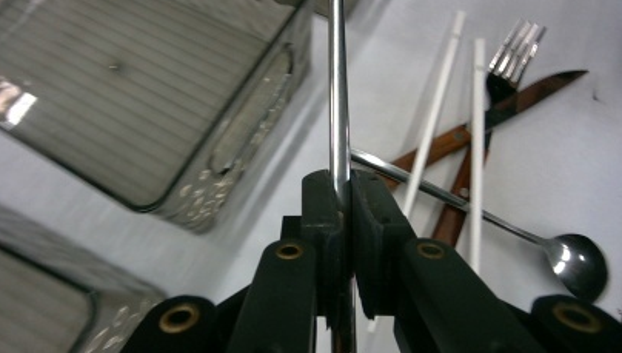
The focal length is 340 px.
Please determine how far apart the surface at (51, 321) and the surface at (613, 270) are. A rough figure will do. 13 inches.
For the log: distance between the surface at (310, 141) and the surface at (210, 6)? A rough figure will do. 5 inches.
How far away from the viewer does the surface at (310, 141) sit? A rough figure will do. 9 inches.
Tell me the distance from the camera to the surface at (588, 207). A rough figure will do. 9 inches.
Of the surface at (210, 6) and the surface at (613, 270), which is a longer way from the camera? The surface at (210, 6).
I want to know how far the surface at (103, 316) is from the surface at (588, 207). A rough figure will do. 11 inches.
